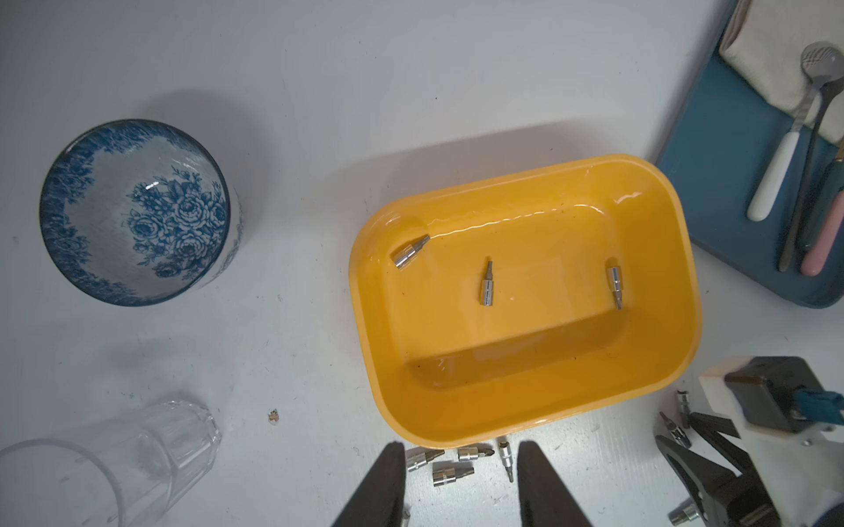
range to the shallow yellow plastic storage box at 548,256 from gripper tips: 221 mm
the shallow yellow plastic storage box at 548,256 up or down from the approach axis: down
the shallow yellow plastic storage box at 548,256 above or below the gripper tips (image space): above
